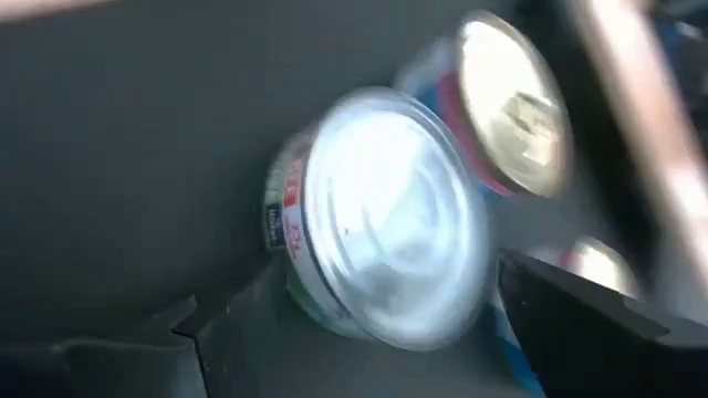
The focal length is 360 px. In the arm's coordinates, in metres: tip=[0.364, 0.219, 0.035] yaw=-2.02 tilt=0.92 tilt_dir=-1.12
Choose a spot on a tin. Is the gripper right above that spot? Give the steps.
Tin: at (384, 219)
Where the gripper would land: (388, 262)
Gap right in the image ≈ -0.002 m
Gap up in the image ≈ 0.013 m
Image right, in the arm's axes = (cos(yaw), sin(yaw)) = (cos(-2.02), sin(-2.02)) = (-0.434, -0.901)
Image up, in the arm's axes = (-sin(yaw), cos(yaw)) = (0.901, -0.434)
Move = gap right × image right + gap up × image up = -0.002 × (-0.434, -0.901) + 0.013 × (0.901, -0.434) = (0.013, -0.004) m
Target = tip + move = (0.364, 0.219) + (0.013, -0.004) = (0.377, 0.215) m
Distance to move = √(0.013² + (-0.004)²) = 0.014 m
Lined up (within 0.02 m)? 0.014 < 0.02, so yes
